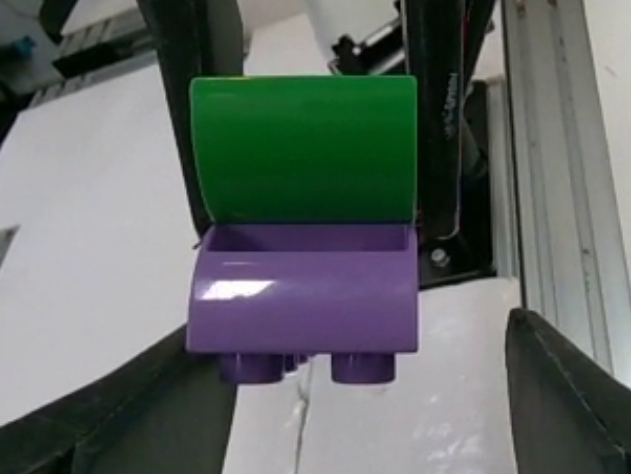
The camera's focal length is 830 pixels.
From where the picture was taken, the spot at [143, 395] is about ten centimetres away.
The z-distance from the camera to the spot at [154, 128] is eighty-seven centimetres.
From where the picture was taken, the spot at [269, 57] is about eighty-four centimetres away.
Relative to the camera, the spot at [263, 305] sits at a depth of eleven centimetres.
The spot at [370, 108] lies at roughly twelve centimetres from the camera.
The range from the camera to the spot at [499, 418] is forty-seven centimetres.
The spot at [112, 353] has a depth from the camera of sixty-seven centimetres.
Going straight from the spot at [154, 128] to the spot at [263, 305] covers seventy-eight centimetres.
